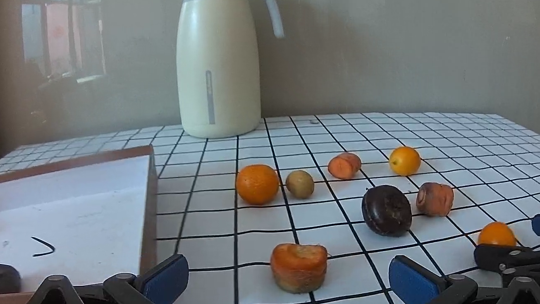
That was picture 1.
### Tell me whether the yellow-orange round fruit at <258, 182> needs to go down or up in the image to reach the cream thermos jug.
up

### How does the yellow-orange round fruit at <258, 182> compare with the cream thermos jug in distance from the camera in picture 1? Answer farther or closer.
closer

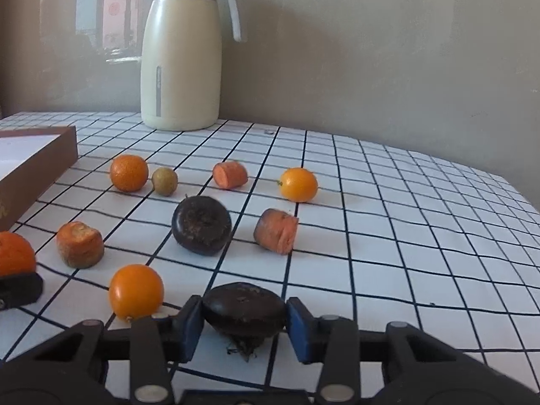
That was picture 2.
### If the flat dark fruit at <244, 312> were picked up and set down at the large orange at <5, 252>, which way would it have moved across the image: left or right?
left

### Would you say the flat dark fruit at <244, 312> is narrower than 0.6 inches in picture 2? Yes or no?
no

